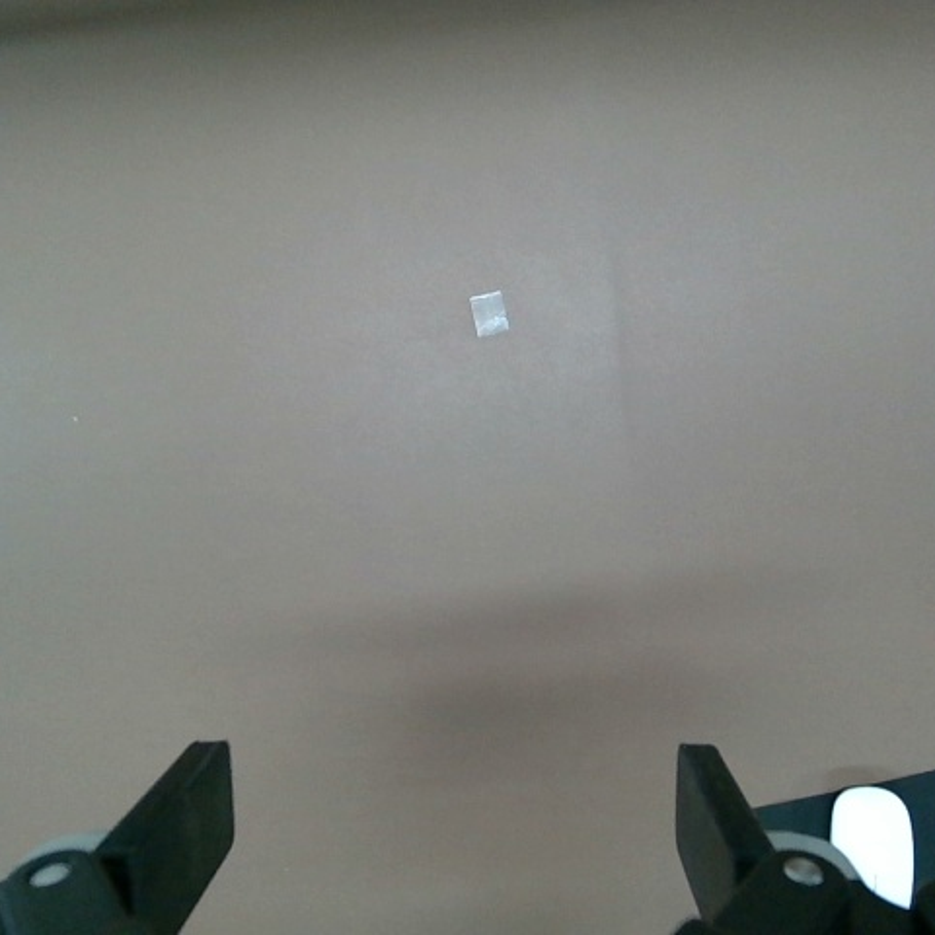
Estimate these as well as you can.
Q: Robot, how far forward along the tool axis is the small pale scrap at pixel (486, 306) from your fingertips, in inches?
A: Still 16.1 in.
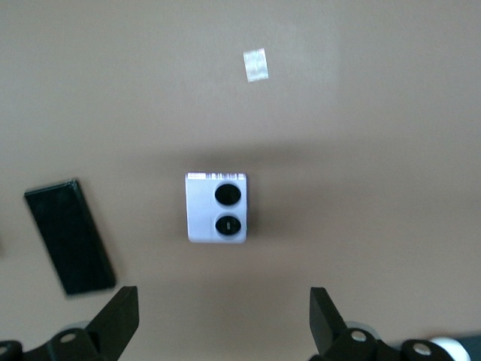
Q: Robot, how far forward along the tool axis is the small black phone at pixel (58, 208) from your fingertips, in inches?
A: Still 8.1 in.
